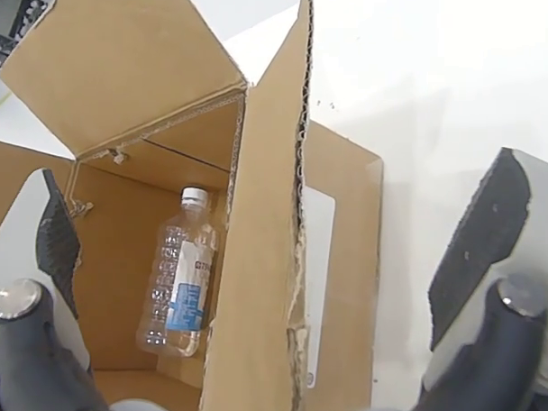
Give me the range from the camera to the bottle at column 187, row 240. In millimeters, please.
471
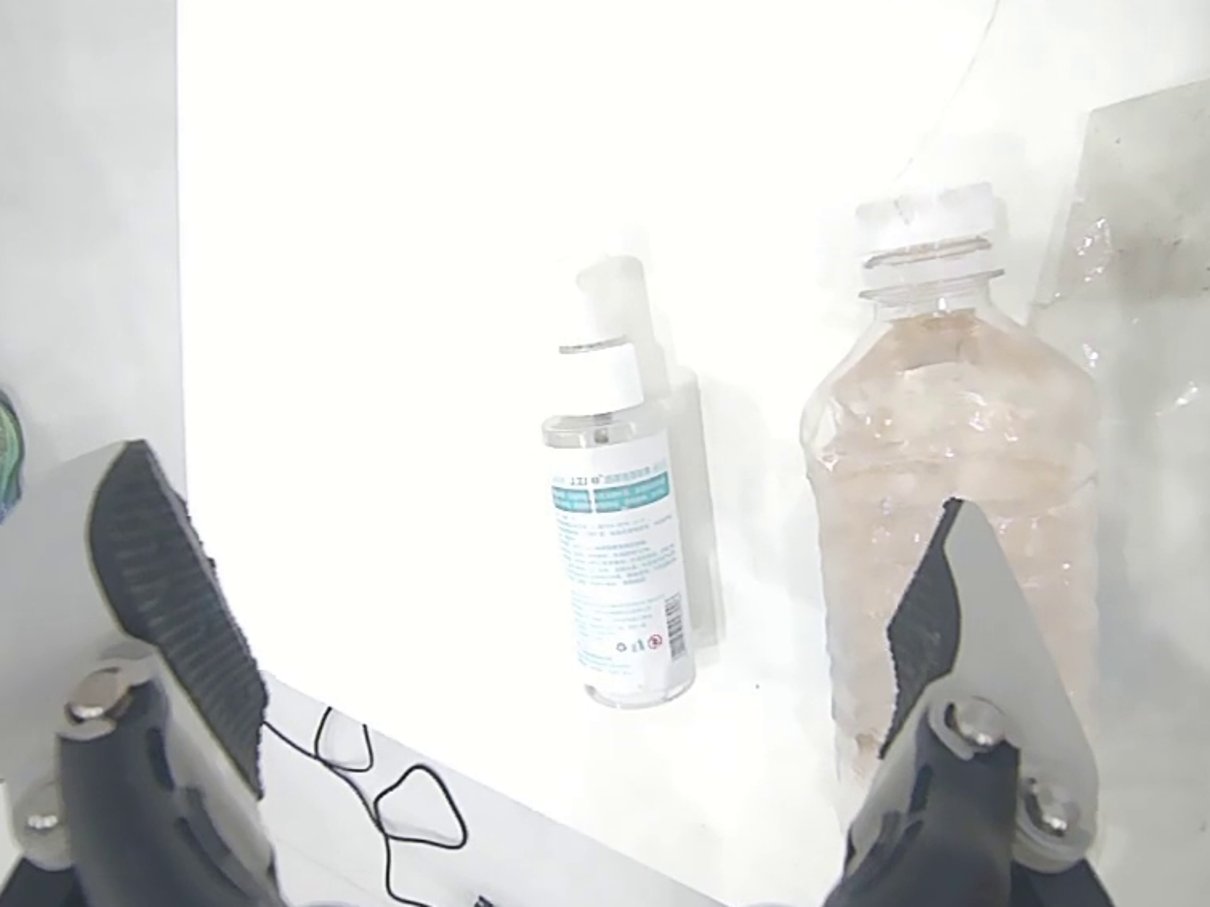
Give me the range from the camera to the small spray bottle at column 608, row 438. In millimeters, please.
230
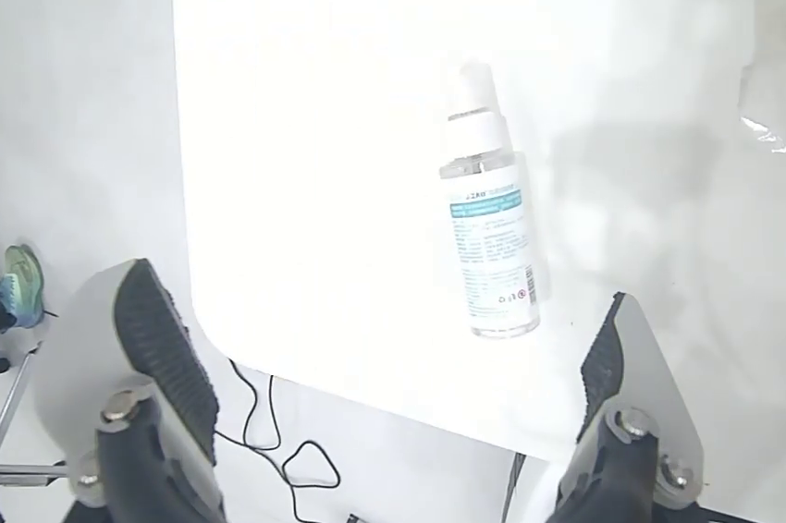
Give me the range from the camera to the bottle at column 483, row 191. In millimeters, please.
214
